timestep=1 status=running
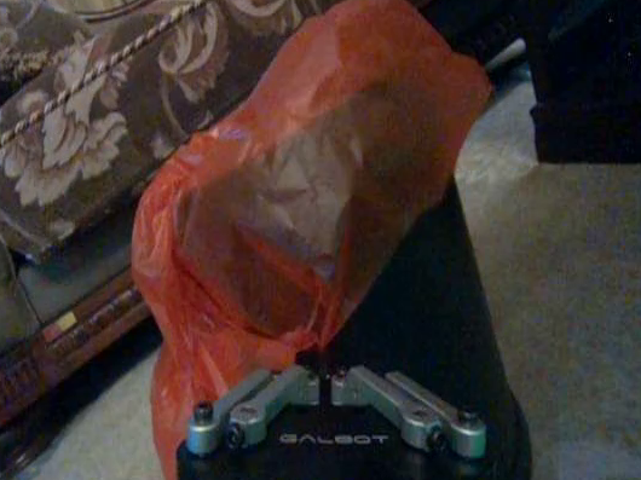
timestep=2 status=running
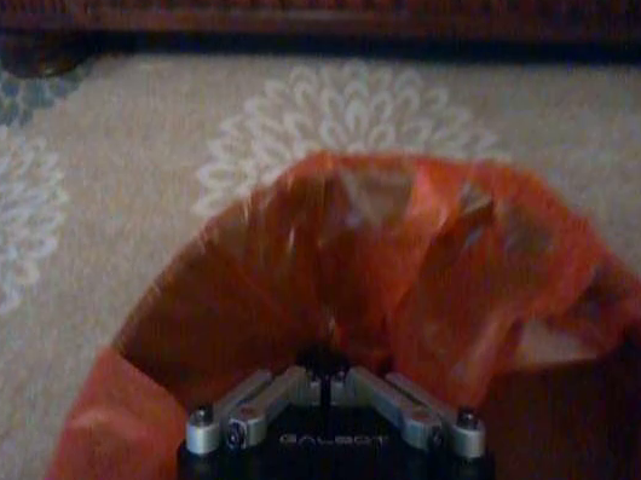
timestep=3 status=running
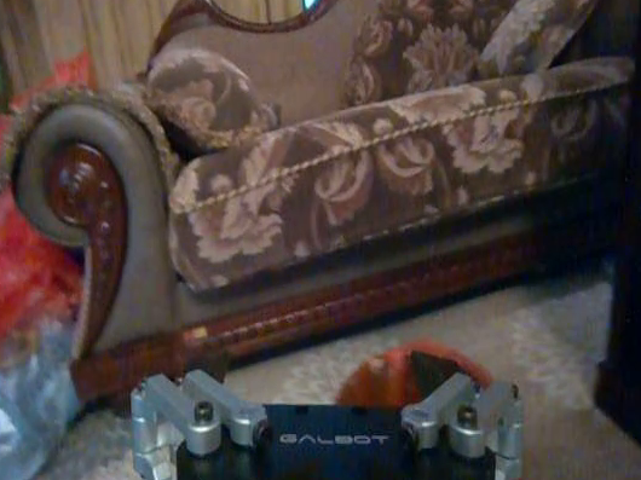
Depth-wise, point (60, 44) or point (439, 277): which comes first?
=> point (439, 277)
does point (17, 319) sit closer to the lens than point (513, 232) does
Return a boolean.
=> true
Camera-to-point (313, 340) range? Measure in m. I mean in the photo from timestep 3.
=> 1.164 meters
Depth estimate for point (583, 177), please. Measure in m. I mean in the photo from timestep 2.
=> 0.561 meters
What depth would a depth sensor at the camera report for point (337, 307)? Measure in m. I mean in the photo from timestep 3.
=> 1.039 meters
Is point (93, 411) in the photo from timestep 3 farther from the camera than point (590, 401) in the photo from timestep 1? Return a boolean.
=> true
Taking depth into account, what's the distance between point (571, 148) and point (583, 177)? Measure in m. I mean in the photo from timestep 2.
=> 0.047 meters
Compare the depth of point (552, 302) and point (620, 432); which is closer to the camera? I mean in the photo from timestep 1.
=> point (620, 432)
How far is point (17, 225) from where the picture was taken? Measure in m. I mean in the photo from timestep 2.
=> 0.491 meters
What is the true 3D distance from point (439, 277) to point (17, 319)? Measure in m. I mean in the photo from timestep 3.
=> 1.063 meters
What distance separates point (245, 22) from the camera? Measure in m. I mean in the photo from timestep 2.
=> 0.573 meters
